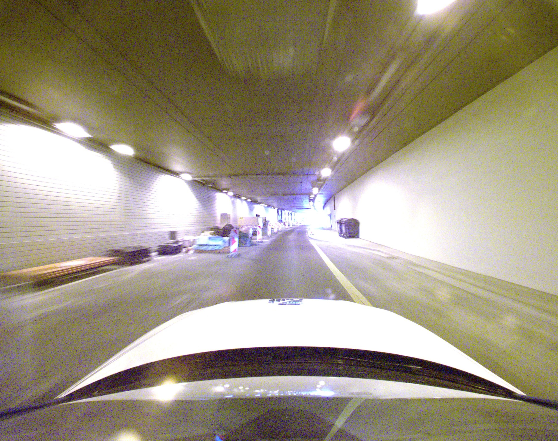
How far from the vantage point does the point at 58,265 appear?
5665 millimetres

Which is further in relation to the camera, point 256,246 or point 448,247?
point 256,246

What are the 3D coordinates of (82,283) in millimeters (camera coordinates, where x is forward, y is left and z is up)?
(5284, 5073, -1595)

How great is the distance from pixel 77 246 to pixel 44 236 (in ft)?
3.09

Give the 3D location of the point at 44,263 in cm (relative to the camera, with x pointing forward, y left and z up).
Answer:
(586, 671, -121)

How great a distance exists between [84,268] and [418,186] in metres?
11.0

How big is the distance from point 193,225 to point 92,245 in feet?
24.3

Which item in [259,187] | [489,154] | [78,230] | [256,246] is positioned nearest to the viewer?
[489,154]

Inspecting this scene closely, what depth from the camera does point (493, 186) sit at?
485cm

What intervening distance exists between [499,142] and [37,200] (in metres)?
11.8

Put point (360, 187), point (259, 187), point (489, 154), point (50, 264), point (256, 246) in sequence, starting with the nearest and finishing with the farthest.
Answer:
point (489, 154)
point (50, 264)
point (256, 246)
point (360, 187)
point (259, 187)

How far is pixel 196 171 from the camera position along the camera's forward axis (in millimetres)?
12357

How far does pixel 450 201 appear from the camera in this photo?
620 centimetres

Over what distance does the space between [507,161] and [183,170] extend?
1304 centimetres

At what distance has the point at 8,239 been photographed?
205 inches

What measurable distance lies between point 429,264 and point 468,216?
176 centimetres

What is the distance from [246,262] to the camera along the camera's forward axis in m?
7.68

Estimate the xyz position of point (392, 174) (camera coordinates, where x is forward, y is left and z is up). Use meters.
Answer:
(9.68, -5.10, 2.07)

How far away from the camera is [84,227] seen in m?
7.11

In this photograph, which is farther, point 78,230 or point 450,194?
point 78,230

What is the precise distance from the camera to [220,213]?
19.9 meters

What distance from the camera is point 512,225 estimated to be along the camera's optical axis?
447 centimetres

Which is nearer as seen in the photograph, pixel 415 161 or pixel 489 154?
pixel 489 154
